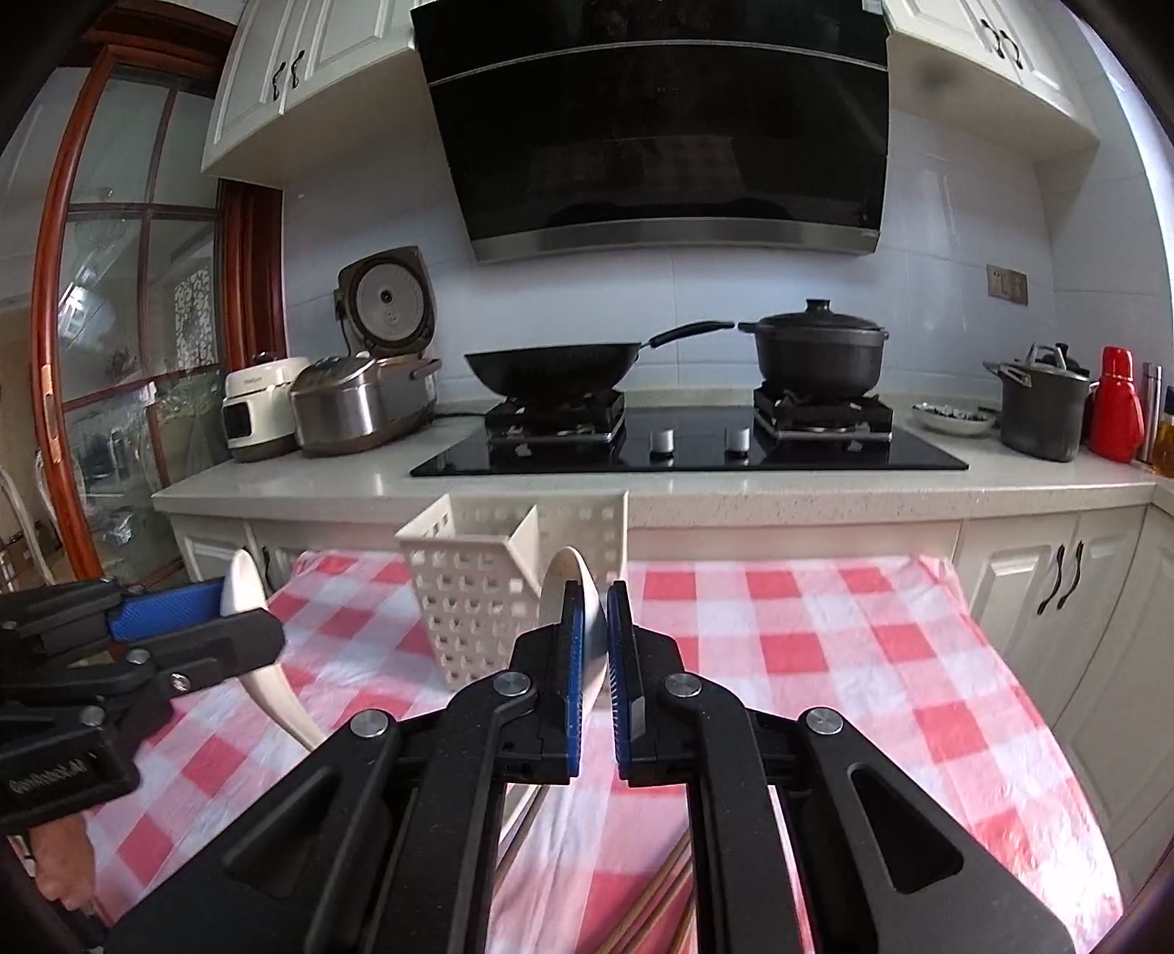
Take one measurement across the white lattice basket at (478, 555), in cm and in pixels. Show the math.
True span: about 16.0 cm
Edges: (419, 601), (626, 534)
Span in the image = sqrt((626 - 419)^2 + (601 - 534)^2) = 218 px
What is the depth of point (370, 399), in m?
0.806
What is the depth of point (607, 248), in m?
0.954
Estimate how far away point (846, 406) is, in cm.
63.8
